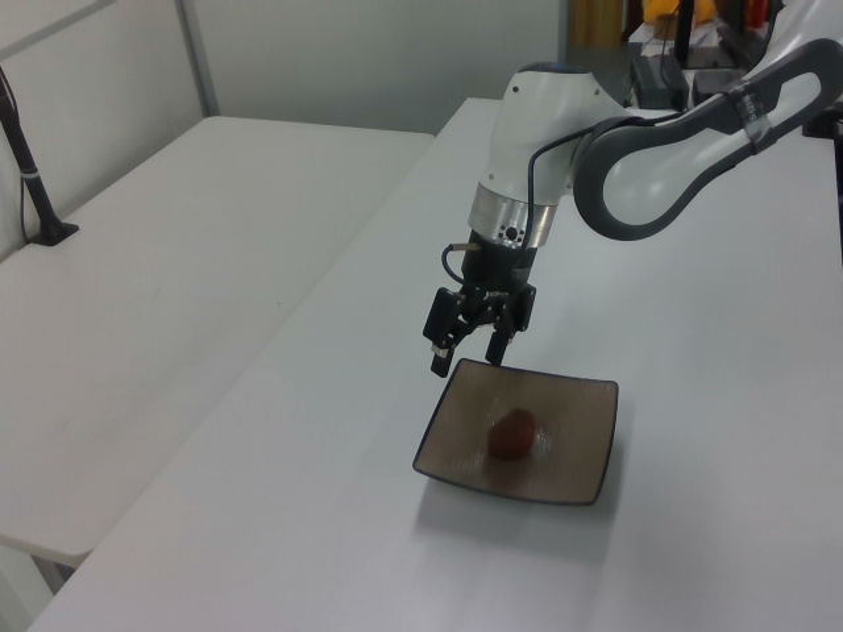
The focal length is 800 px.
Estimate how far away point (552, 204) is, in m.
0.822
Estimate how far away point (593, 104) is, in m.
0.788
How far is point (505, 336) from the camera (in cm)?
94.3
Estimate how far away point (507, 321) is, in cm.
91.4
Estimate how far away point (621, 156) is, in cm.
70.7
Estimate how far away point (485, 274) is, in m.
0.848
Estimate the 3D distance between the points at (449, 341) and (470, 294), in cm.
5.7
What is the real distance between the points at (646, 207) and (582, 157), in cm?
8.4
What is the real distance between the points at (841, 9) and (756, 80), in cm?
10.4
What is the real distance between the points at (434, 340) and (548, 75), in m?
0.293
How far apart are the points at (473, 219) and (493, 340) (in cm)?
17.5
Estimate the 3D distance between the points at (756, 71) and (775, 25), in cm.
7.9
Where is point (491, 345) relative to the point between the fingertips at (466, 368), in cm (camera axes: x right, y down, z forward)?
3.1, -2.5, 2.5
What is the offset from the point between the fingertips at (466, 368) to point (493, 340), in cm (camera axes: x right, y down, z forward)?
3.3, -3.1, 2.3
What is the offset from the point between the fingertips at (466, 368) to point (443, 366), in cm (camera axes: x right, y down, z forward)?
-2.9, -0.4, -4.3
